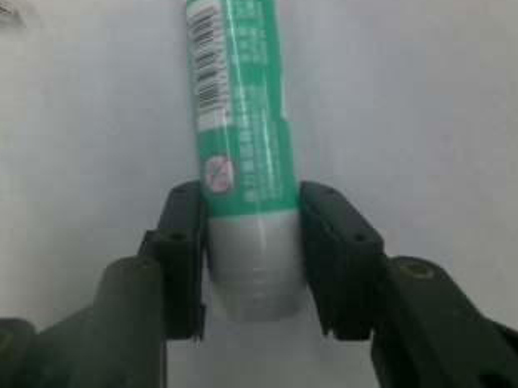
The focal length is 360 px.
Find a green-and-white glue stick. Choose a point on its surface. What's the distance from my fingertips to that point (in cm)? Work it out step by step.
Where the fingertips would meet: pixel (247, 208), depth ~ 11.2 cm
Green-and-white glue stick: pixel (247, 182), depth ~ 7.6 cm
Ahead = object depth - fingertip depth = 7.6 - 11.2 = -3.6 cm
Right of the fingertips ~ -0.3 cm
Down from the fingertips ~ -0.8 cm
Total distance = sqrt(ahead**2 + right**2 + down**2) = sqrt((-3.6)**2 + (-0.3)**2 + (-0.8)**2) = 3.7 cm
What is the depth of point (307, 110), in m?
0.111
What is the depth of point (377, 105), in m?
0.110
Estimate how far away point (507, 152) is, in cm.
10.9
